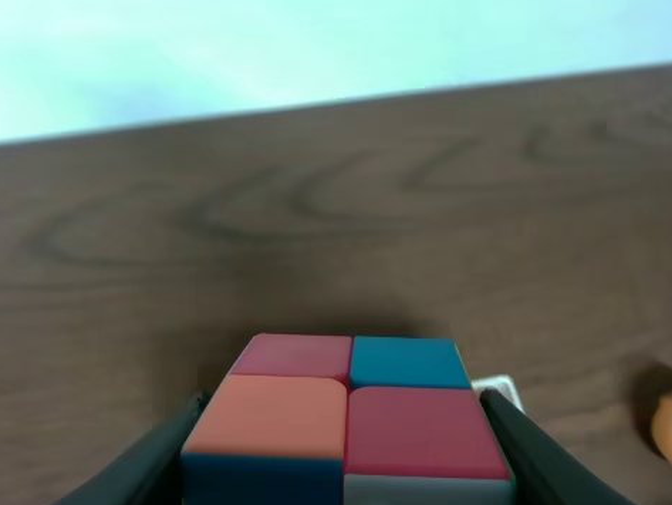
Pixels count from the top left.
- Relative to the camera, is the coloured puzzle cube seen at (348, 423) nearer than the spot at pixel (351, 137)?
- Yes.
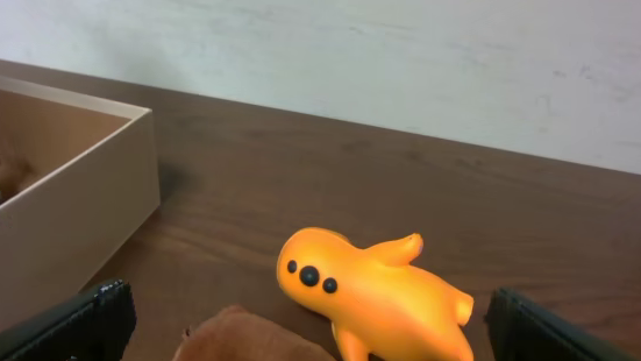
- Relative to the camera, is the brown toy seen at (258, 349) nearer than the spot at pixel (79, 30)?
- Yes.
